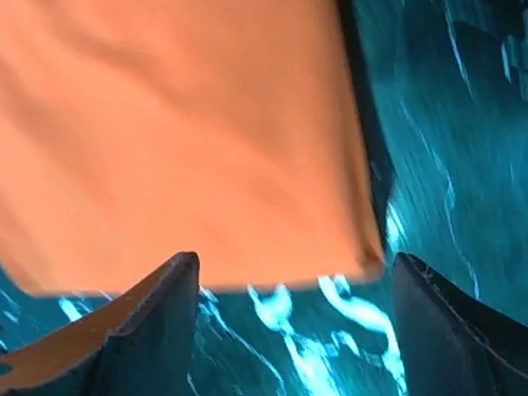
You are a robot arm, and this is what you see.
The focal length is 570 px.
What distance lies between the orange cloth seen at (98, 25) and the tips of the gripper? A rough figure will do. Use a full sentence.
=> The orange cloth seen at (98, 25) lies roughly 13 cm from the fingertips.
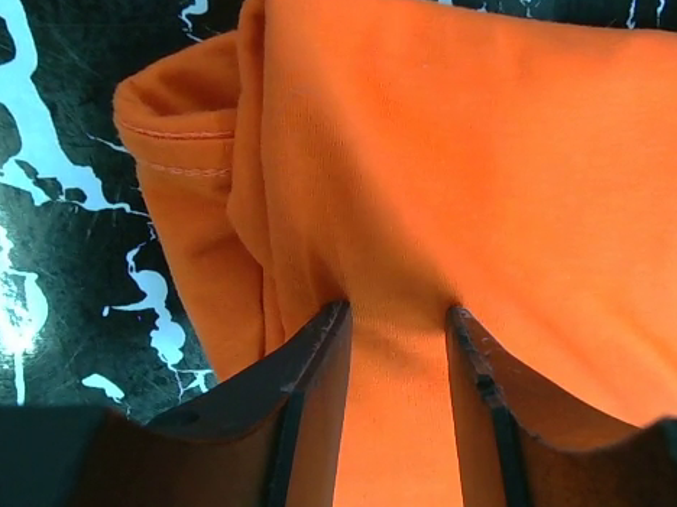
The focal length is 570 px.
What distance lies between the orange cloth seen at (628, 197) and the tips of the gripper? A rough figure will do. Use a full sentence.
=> The orange cloth seen at (628, 197) lies roughly 8 cm from the fingertips.
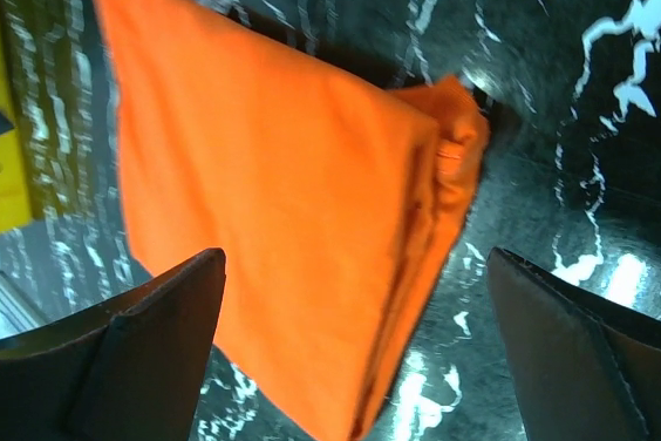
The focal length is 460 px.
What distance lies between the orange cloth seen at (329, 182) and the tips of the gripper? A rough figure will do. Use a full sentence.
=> The orange cloth seen at (329, 182) lies roughly 5 cm from the fingertips.
